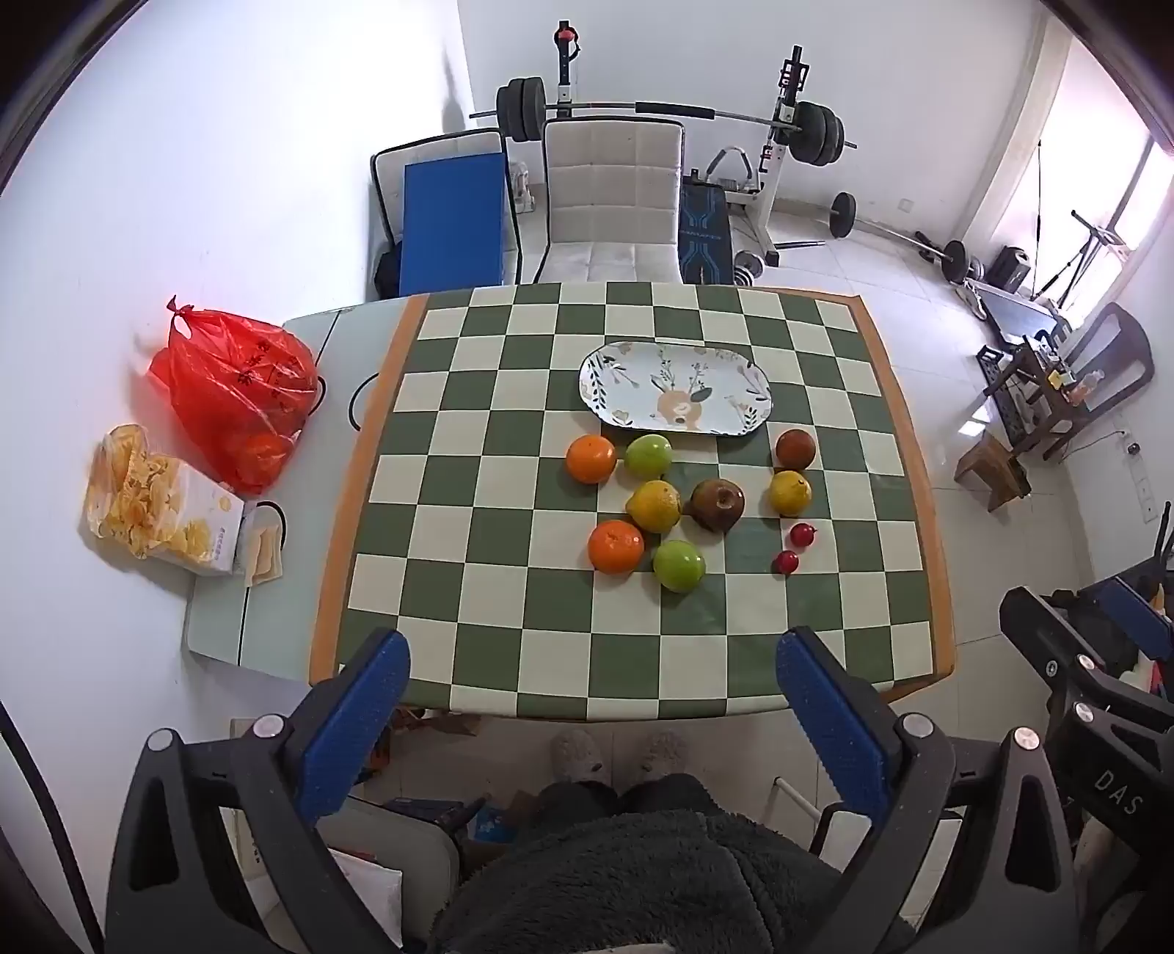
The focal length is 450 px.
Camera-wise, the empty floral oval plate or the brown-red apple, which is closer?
The brown-red apple
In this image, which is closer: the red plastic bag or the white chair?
The red plastic bag
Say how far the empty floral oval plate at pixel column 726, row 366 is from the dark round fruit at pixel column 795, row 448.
16.9 centimeters
